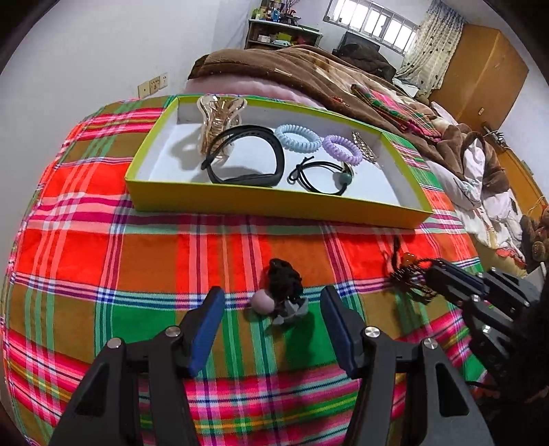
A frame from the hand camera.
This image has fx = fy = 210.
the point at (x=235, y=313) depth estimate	4.8 inches.
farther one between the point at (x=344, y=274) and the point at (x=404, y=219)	The point at (x=404, y=219).
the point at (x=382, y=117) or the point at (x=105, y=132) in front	The point at (x=105, y=132).
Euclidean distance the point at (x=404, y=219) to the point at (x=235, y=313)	6.7 inches.
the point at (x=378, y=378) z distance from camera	2.0 inches.
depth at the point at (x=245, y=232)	6.0 inches.
